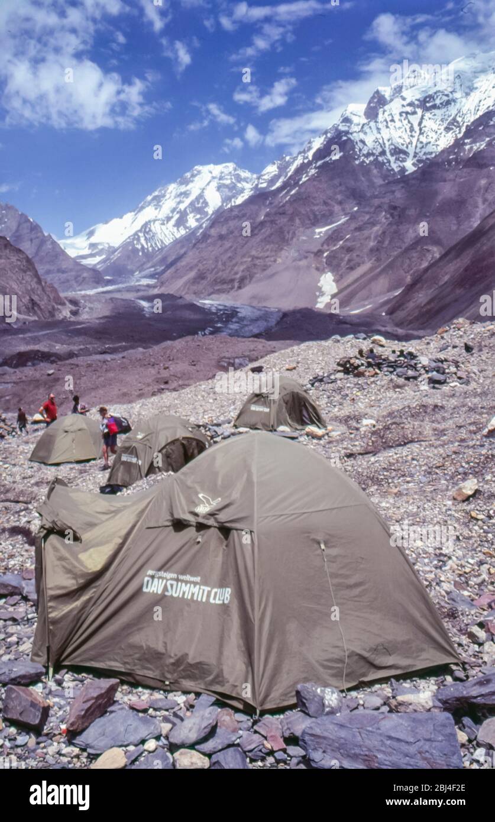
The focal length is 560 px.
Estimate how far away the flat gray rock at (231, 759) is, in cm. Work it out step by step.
Edge pixels: (209, 762), (247, 761)
Actual size: about 30.6 cm
Size in the image = sqrt((247 - 209)^2 + (762 - 761)^2) = 38 px
Distance = focal length * actual size / size in the image = 560 * 30.6 / 38 = 450.9 cm
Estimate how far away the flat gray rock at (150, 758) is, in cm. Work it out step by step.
Edge pixels: (130, 765), (173, 765)
Actual size: about 34.8 cm
Size in the image = 173 - 130 = 43 px
Distance = focal length * actual size / size in the image = 560 * 34.8 / 43 = 453.2 cm
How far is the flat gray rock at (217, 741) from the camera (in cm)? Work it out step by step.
Edge pixels: (198, 751), (239, 731)
Actual size: about 38.2 cm
Size in the image = sqrt((239 - 198)^2 + (751 - 731)^2) = 46 px
Distance = focal length * actual size / size in the image = 560 * 38.2 / 46 = 465.0 cm
